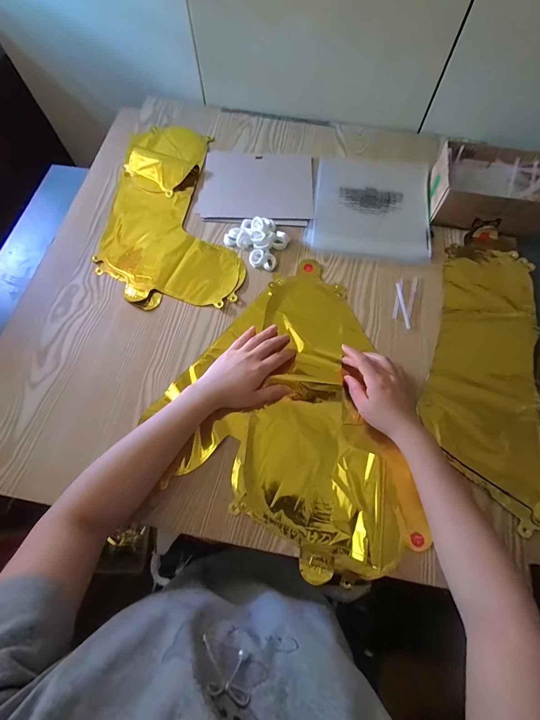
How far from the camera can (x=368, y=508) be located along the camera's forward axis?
1.245ft

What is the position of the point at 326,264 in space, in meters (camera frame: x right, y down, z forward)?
(0.096, -0.162, 0.534)

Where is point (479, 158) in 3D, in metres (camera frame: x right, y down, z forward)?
(0.375, -0.361, 0.563)

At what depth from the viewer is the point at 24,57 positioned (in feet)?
2.451

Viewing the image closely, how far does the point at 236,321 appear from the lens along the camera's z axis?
493 millimetres

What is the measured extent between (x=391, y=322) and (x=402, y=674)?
1.647 ft

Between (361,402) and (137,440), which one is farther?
(361,402)

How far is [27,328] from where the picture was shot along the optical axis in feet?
1.600

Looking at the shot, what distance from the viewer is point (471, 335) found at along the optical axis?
18.71 inches

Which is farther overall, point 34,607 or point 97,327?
point 97,327

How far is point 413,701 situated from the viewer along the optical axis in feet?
1.380

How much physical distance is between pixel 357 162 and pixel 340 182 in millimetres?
77

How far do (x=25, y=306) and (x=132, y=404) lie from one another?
25.5 cm

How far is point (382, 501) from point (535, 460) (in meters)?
0.214

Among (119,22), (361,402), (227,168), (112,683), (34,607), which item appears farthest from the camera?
(119,22)

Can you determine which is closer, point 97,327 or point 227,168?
point 97,327

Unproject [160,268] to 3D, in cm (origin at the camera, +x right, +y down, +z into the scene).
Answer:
(-18.4, -15.3, 52.6)

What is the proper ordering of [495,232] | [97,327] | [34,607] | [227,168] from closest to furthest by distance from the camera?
[34,607] → [97,327] → [495,232] → [227,168]

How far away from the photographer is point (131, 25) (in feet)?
2.930

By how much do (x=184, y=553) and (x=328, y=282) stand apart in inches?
19.46

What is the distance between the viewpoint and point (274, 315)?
1.612 feet

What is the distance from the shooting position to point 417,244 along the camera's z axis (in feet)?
1.770

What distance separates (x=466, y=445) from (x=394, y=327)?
7.55 inches
